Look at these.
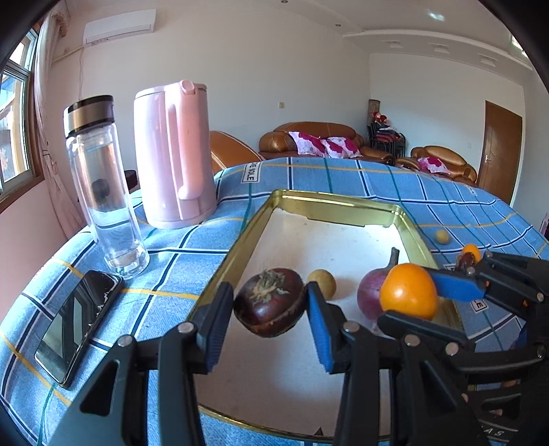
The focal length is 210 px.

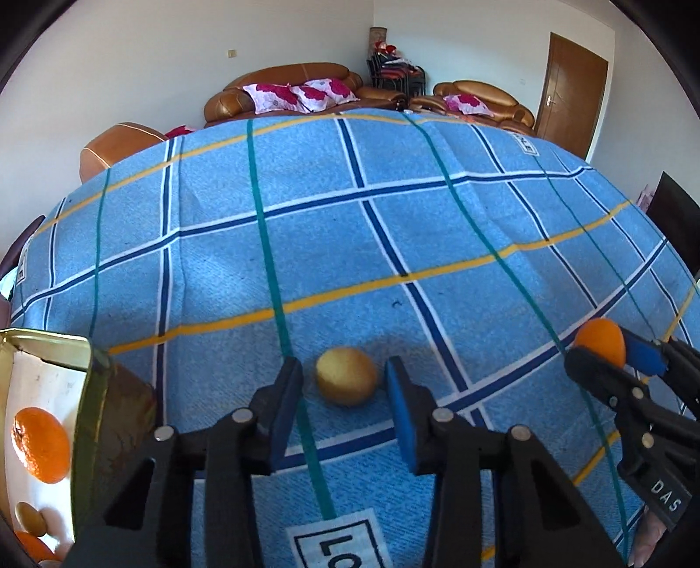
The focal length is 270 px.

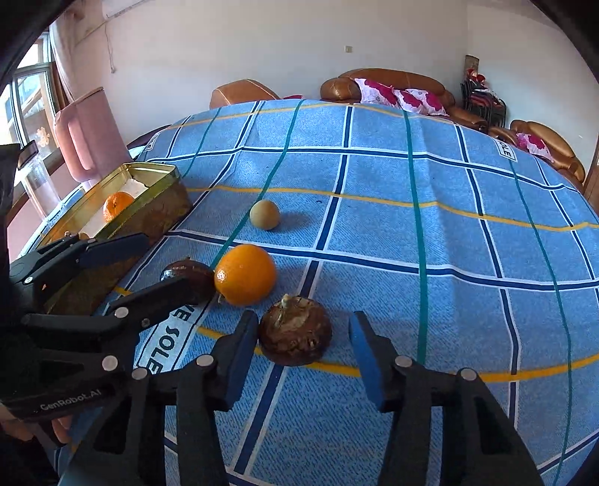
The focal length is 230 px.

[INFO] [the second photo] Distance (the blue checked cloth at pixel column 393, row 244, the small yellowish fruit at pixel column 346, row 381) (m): 0.104
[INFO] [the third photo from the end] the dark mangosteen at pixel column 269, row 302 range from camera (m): 0.103
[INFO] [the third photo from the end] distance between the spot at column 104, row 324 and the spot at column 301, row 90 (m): 3.373
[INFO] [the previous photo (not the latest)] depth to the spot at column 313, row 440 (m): 0.105
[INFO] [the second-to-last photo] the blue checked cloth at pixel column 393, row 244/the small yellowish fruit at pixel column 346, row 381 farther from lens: blue checked cloth
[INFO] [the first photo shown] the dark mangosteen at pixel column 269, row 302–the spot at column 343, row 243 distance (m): 0.192
